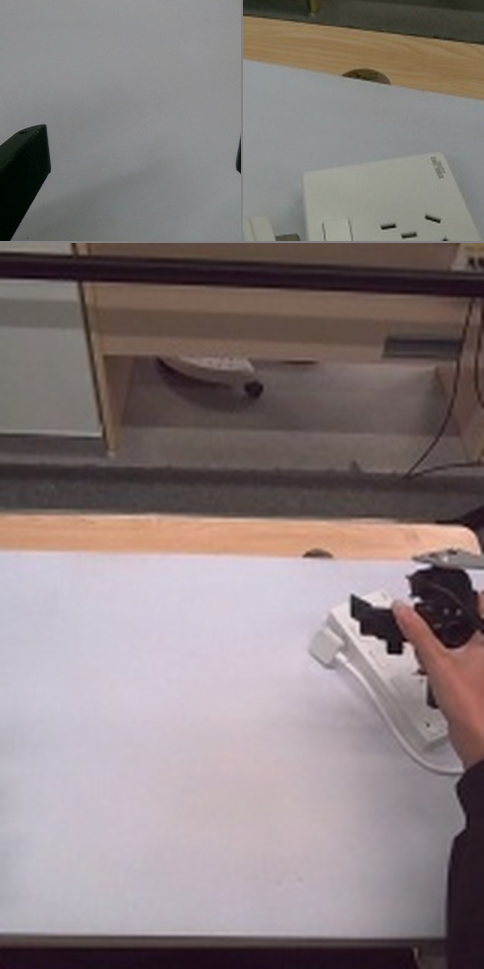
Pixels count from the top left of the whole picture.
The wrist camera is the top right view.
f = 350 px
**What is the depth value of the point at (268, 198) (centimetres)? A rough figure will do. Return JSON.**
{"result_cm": 22}

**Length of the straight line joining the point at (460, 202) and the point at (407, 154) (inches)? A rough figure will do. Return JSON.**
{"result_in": 2}

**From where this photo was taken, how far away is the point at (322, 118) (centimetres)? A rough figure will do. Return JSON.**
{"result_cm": 27}

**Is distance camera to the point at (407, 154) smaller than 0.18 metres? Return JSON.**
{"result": false}

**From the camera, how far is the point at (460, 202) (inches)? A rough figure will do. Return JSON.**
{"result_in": 8}

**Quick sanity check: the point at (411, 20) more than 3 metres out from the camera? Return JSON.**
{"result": false}

